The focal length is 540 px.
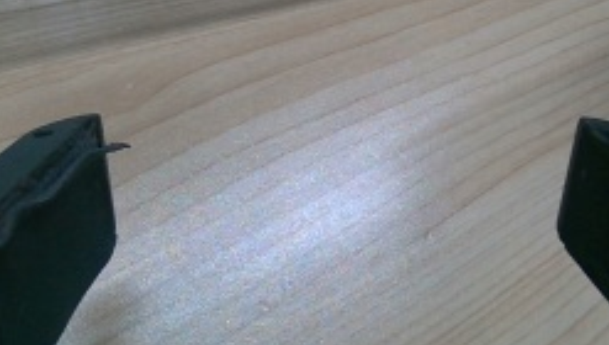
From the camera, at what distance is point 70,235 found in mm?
82

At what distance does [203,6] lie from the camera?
17.3 cm

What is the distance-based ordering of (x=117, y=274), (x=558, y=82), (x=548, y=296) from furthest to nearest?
(x=558, y=82) → (x=548, y=296) → (x=117, y=274)

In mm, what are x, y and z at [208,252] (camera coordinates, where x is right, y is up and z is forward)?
(-23, -19, 130)

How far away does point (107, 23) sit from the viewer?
160 mm

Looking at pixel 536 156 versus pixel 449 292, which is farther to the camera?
pixel 536 156

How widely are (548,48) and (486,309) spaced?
11.5 centimetres

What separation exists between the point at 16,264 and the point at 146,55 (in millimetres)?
101

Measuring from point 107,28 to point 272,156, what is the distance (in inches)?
2.56

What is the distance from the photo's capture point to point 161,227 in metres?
0.131

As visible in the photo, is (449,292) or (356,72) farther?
(356,72)

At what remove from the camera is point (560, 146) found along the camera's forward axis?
0.177 metres

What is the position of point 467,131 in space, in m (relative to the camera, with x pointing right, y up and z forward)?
(0.052, 0.013, 0.170)

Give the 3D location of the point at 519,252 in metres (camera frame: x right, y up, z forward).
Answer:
(0.060, -0.022, 0.150)

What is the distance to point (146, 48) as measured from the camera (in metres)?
0.158

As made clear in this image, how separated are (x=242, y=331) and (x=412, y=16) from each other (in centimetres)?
13.0

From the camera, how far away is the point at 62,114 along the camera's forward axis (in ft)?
0.460

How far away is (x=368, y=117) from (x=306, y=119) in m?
0.020

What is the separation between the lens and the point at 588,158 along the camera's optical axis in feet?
0.299

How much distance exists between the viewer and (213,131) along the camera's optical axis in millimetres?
148

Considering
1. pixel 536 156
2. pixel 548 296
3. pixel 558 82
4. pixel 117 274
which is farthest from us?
pixel 558 82
